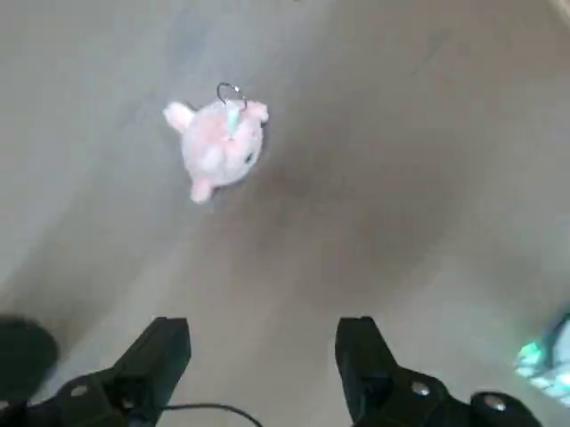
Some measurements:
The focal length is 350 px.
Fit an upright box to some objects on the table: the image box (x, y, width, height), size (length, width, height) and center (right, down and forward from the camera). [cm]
pink plush toy keychain: [163, 83, 106, 121]; [8.8, 8.8, 9.2]; [-5.5, -6.6, 31.2] cm

